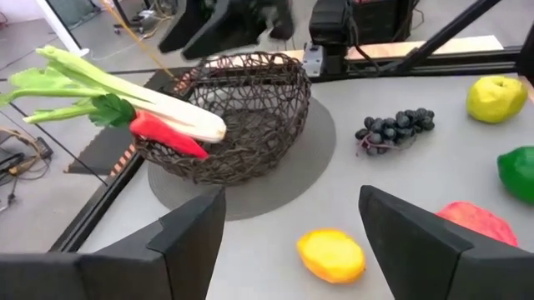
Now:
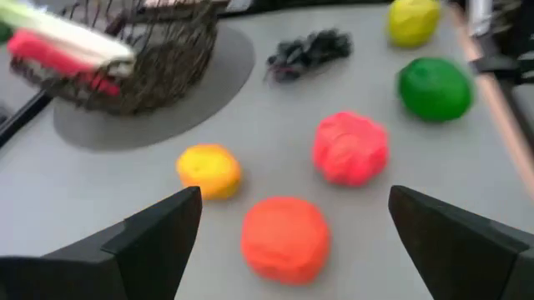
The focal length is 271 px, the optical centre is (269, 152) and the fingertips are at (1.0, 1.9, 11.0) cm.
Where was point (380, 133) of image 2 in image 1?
[504, 225]
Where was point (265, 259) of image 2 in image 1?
out of view
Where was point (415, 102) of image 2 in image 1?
[522, 189]
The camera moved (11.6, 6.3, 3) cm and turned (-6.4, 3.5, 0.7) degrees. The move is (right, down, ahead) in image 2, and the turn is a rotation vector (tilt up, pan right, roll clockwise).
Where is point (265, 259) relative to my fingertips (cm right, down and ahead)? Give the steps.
In image 1: out of view, so can't triangulate
Depth ~ 20.5 cm
Right of the camera = (x - centre x) * depth / focal length = (265 - 269) * 20.5 / 271 = -0.3 cm
Down from the camera = (y - centre y) * depth / focal length = (259 - 152) * 20.5 / 271 = 8.1 cm
Offset = (right, down, depth) - fingertips = (-0.3, 8.1, 20.5) - (1.0, 1.9, 11.0) = (-1.3, 6.2, 9.5) cm
Would the fingertips close on that exact spot? no
